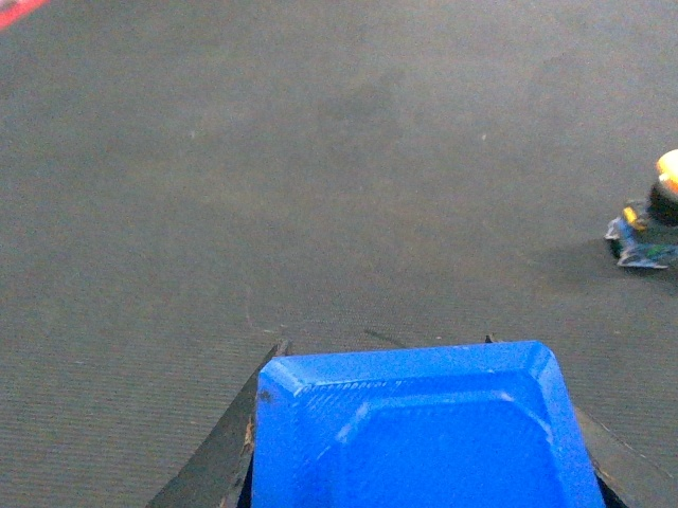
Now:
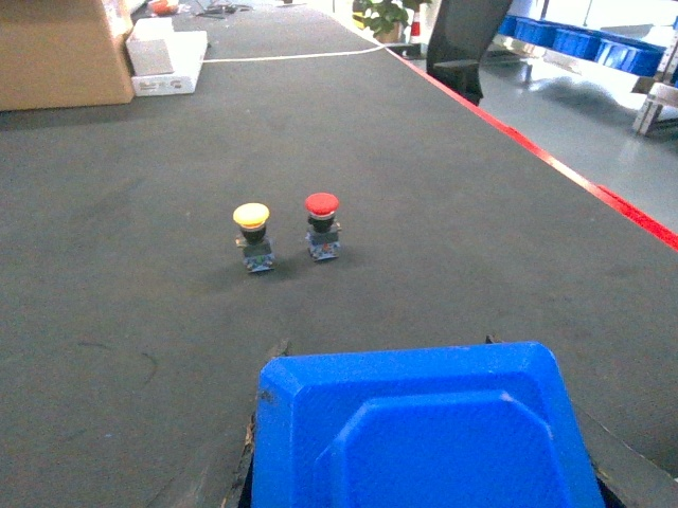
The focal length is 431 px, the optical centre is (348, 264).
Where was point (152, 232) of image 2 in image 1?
[436, 156]
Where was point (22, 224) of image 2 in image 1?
[259, 111]
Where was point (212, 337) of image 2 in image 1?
[590, 383]
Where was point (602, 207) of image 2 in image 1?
out of view
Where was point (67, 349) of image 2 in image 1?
[349, 338]
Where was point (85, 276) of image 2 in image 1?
[353, 210]
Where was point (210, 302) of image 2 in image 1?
[566, 307]
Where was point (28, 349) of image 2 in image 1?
[291, 320]
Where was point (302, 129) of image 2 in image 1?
[617, 32]
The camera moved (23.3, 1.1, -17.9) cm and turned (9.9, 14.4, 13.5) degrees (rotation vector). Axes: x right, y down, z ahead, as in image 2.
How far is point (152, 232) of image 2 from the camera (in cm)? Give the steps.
In image 1: (436, 156)
Lens distortion: small
Without the rotation = (436, 156) rotated by (-9.9, -14.4, -13.5) degrees = (308, 229)
Shift in x = 308 - 152 = 156 px
Pixels from centre = 308 - 348 = -40 px
Depth = (focal length * move right - pixels from centre * move ahead) / shift = (431 * 23.3 - (-40) * (-17.9)) / 156 = (10042.3 - 716) / 156 = 9326.3 / 156 = 59.8 cm
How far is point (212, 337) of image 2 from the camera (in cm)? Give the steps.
In image 1: (590, 383)
Lens distortion: small
Without the rotation = (590, 383) rotated by (-9.9, -14.4, -13.5) degrees = (499, 404)
Shift in x = 499 - 212 = 287 px
Pixels from centre = 499 - 348 = 151 px
Depth = (focal length * move right - pixels from centre * move ahead) / shift = (431 * 23.3 - 151 * (-17.9)) / 287 = (10042.3 - (-2702.9)) / 287 = 12745.2 / 287 = 44.4 cm
